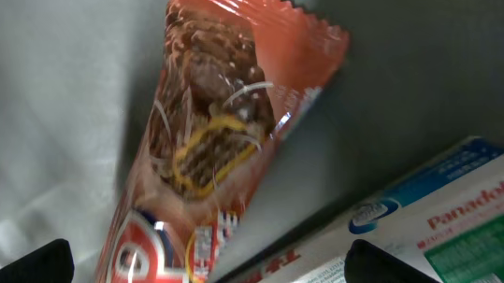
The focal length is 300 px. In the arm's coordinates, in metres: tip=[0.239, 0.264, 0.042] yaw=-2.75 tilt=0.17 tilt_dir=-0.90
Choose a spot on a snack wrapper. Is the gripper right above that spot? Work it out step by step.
Snack wrapper: pixel (214, 158)
Going straight down, the gripper lands at: (204, 255)
Offset right in the picture ≈ 0.003 m
Offset up in the picture ≈ 0.031 m
Picture right, in the arm's axes = (cos(yaw), sin(yaw)) = (cos(-2.75), sin(-2.75)) = (-0.924, -0.382)
Picture up, in the arm's axes = (-sin(yaw), cos(yaw)) = (0.382, -0.924)
Move = offset right · picture right + offset up · picture up = 0.003 · (-0.924, -0.382) + 0.031 · (0.382, -0.924) = (0.009, -0.030) m
Target = tip + move = (0.239, 0.264) + (0.009, -0.030) = (0.248, 0.234) m
Distance to move = √(0.009² + (-0.030)²) = 0.031 m
Lined up (within 0.02 m)? 0.031 ≥ 0.02, so no
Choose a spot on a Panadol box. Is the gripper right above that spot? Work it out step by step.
Panadol box: pixel (429, 233)
Going straight down, the gripper lands at: (204, 255)
Offset right in the picture ≈ 0.066 m
Offset up in the picture ≈ 0.012 m
Picture right, in the arm's axes = (cos(yaw), sin(yaw)) = (cos(-2.75), sin(-2.75)) = (-0.924, -0.382)
Picture up, in the arm's axes = (-sin(yaw), cos(yaw)) = (0.382, -0.924)
Move = offset right · picture right + offset up · picture up = 0.066 · (-0.924, -0.382) + 0.012 · (0.382, -0.924) = (-0.056, -0.036) m
Target = tip + move = (0.239, 0.264) + (-0.056, -0.036) = (0.183, 0.228) m
Distance to move = √((-0.056)² + (-0.036)²) = 0.067 m
Lined up (within 0.02 m)? 0.067 ≥ 0.02, so no
